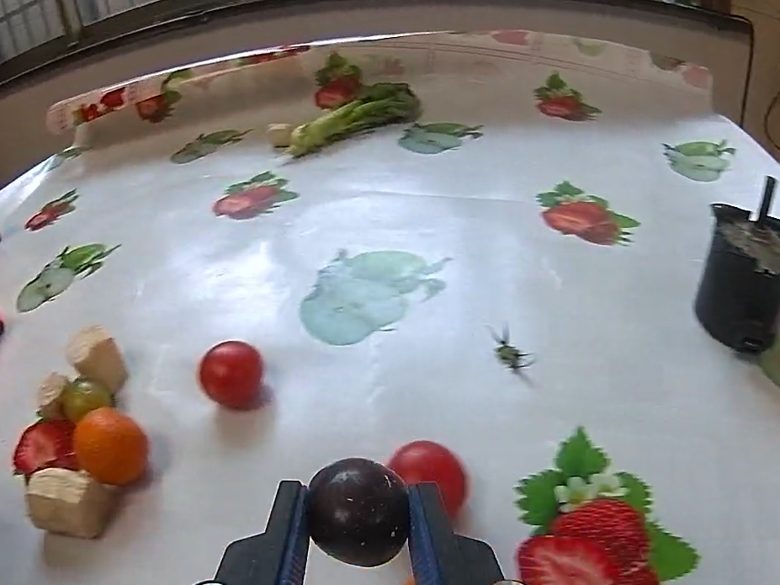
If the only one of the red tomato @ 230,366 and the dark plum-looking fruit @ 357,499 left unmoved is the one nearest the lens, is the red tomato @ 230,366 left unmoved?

no

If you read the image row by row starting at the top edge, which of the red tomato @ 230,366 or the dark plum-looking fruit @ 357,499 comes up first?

the red tomato

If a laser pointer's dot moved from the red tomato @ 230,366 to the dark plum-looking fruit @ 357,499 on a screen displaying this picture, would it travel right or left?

right

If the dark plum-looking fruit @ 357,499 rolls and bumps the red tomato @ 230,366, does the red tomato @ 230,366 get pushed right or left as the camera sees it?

left

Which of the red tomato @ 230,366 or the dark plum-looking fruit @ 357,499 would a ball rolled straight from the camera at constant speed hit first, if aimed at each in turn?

the dark plum-looking fruit

